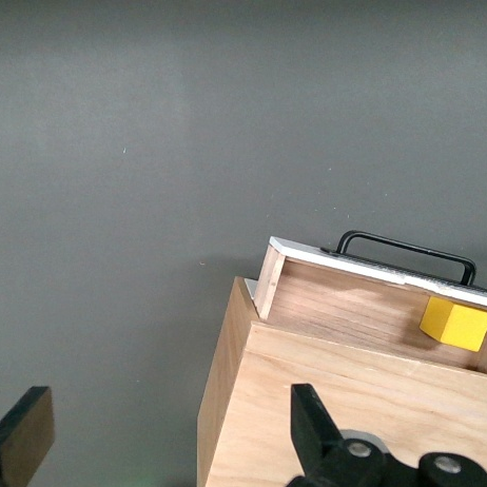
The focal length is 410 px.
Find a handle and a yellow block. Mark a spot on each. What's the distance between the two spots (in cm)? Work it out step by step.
Handle: pixel (468, 266), depth ≈ 47.3 cm
Yellow block: pixel (460, 326), depth ≈ 46.4 cm
Offset in the image plane ≈ 7.0 cm
Depth offset = 47.3 − 46.4 = 0.9 cm
Straight-line distance = √(offset in the image plane² + depth offset²) = √(7.0² + 0.9²) = 7.1 cm
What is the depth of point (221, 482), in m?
0.475
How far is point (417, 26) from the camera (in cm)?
56.6
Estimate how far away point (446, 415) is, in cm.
45.7
